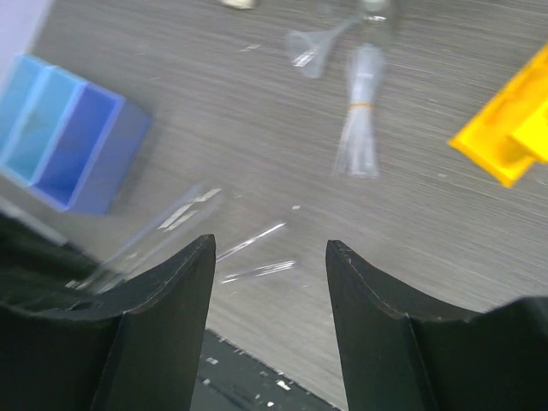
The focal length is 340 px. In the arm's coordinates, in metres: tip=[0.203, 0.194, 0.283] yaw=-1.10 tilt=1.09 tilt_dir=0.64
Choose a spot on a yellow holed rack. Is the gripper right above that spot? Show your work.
Yellow holed rack: pixel (491, 149)
Where the gripper would land: (342, 261)
Offset right in the image ≈ 0.163 m
Offset up in the image ≈ 0.116 m
Image right, in the arm's axes = (cos(yaw), sin(yaw)) = (cos(-1.10), sin(-1.10)) = (0.454, -0.891)
Image up, in the arm's axes = (-sin(yaw), cos(yaw)) = (0.891, 0.454)
Move = offset right · image right + offset up · image up = 0.163 · (0.454, -0.891) + 0.116 · (0.891, 0.454) = (0.177, -0.093) m
New position = tip + move = (0.203, 0.194) + (0.177, -0.093) = (0.380, 0.101) m
Length of the move = √(0.177² + (-0.093)²) = 0.200 m
Lined up (within 0.02 m)? 0.200 ≥ 0.02, so no
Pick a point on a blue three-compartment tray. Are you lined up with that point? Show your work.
Blue three-compartment tray: pixel (71, 134)
Where the gripper would land: (342, 261)
Offset right in the image ≈ -0.364 m
Offset up in the image ≈ 0.176 m
Image right, in the arm's axes = (cos(yaw), sin(yaw)) = (cos(-1.10), sin(-1.10)) = (0.454, -0.891)
Image up, in the arm's axes = (-sin(yaw), cos(yaw)) = (0.891, 0.454)
Move = offset right · image right + offset up · image up = -0.364 · (0.454, -0.891) + 0.176 · (0.891, 0.454) = (-0.008, 0.404) m
New position = tip + move = (0.203, 0.194) + (-0.008, 0.404) = (0.195, 0.598) m
Length of the move = √((-0.008)² + 0.404²) = 0.404 m
Lined up (within 0.02 m)? 0.404 ≥ 0.02, so no
